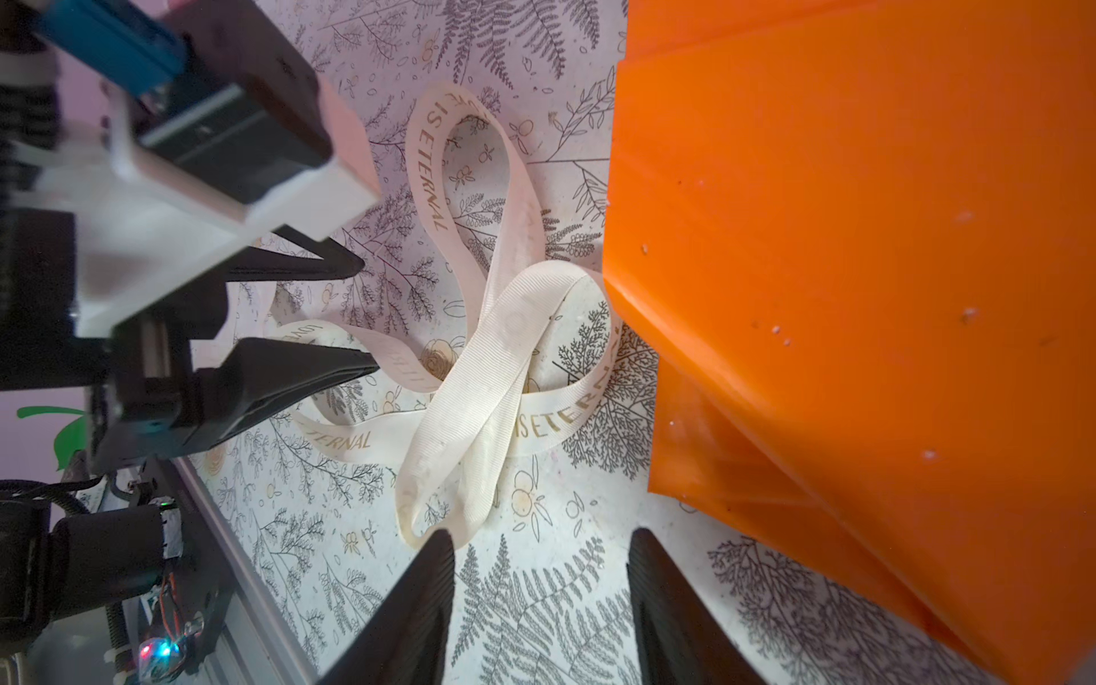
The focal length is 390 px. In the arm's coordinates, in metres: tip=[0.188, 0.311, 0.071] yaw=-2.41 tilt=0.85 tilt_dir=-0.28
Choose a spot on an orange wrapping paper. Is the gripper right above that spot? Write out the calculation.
Orange wrapping paper: pixel (860, 237)
Where the gripper would land: (619, 509)
Error right in the image ≈ 0.075 m
Error up in the image ≈ 0.068 m
Image right, in the arm's axes = (cos(yaw), sin(yaw)) = (cos(-2.41), sin(-2.41)) = (-0.744, -0.668)
Image up, in the arm's axes = (-sin(yaw), cos(yaw)) = (0.668, -0.744)
Move = error right · image right + error up · image up = 0.075 · (-0.744, -0.668) + 0.068 · (0.668, -0.744) = (-0.010, -0.101) m
Goal = tip + move = (0.188, 0.311) + (-0.010, -0.101) = (0.178, 0.210) m
Length of the move = √((-0.010)² + (-0.101)²) = 0.101 m
Lined up (within 0.02 m)? 0.101 ≥ 0.02, so no
